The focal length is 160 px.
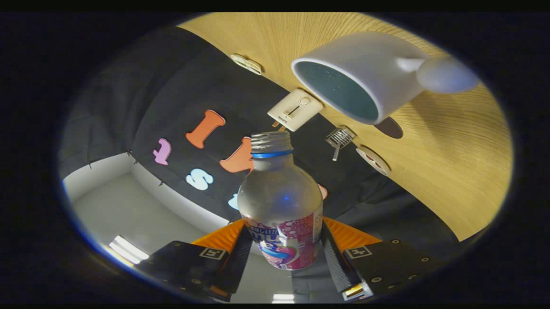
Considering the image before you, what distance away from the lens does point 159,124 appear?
0.810 meters

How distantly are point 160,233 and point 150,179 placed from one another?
2.467ft

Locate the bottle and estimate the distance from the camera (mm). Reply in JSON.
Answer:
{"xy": [281, 206], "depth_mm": 92}

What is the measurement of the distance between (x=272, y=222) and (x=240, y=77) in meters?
0.836

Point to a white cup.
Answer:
[358, 72]

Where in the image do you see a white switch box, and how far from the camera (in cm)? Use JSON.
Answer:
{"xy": [295, 109], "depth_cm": 48.9}

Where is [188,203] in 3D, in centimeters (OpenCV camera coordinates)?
(-85.0, 52.4, 128.5)

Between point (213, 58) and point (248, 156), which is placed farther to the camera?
point (248, 156)

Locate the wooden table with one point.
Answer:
[449,144]

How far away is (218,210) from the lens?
45.03 inches

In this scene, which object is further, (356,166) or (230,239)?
(356,166)

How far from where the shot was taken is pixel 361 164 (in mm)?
1044

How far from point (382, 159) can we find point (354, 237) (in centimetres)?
55.1

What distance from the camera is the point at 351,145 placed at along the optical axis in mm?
970

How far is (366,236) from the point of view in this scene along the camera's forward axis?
3.32 inches

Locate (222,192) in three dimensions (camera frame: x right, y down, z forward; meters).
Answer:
(-0.387, 0.313, 1.063)

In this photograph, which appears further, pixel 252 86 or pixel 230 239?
pixel 252 86

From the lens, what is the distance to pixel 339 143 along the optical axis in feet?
1.945

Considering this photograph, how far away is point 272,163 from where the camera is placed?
101mm

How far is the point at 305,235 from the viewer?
0.098 metres

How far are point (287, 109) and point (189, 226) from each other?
1849 millimetres

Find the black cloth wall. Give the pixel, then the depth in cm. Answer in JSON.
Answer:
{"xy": [172, 105], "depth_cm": 76.2}

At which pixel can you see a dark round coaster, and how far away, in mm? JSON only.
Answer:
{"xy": [389, 128], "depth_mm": 252}
